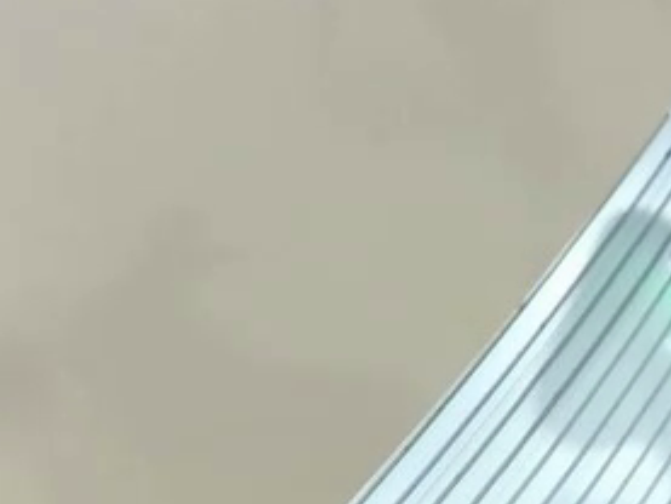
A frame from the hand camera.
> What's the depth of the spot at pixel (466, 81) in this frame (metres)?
0.872 m
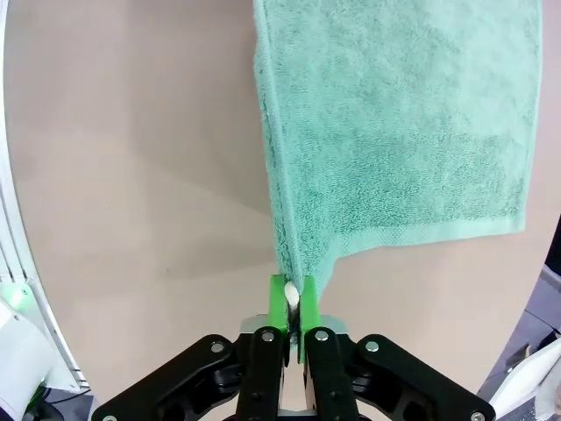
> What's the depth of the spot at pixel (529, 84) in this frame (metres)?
0.224 m
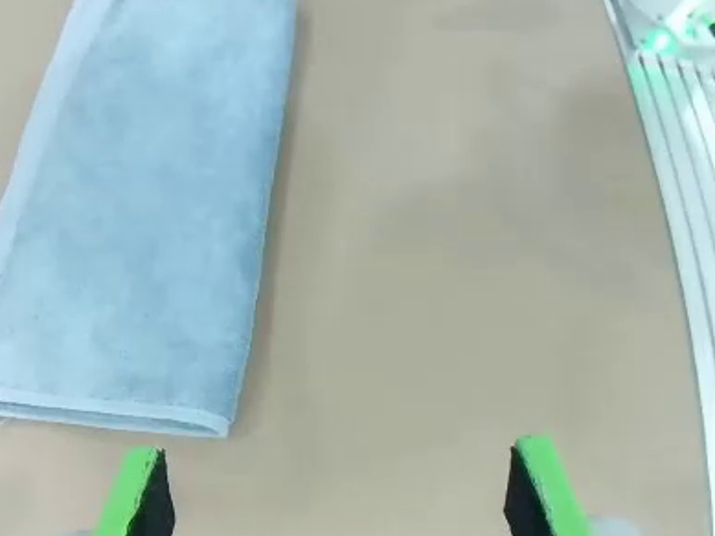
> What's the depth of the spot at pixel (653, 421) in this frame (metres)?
0.401 m
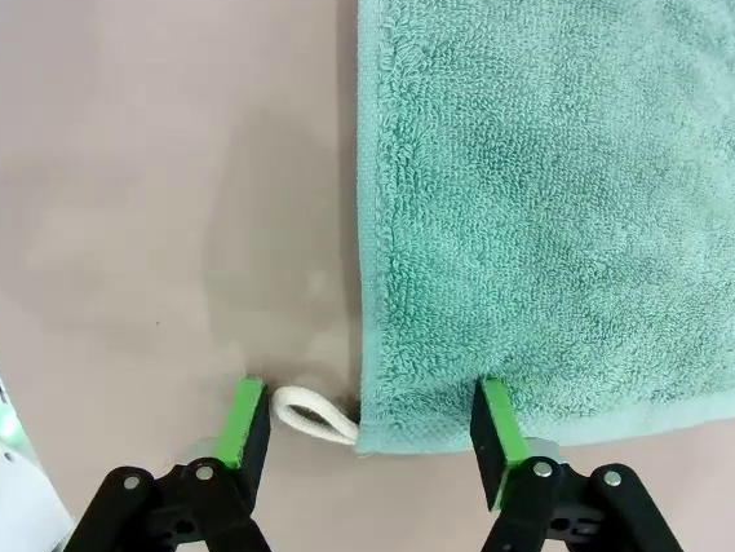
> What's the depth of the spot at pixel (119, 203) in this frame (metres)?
0.123 m
